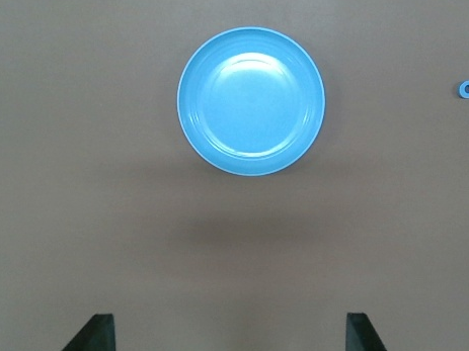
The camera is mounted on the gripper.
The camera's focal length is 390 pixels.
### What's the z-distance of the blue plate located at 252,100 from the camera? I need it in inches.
21.4 inches

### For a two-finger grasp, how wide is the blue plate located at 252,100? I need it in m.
0.198 metres

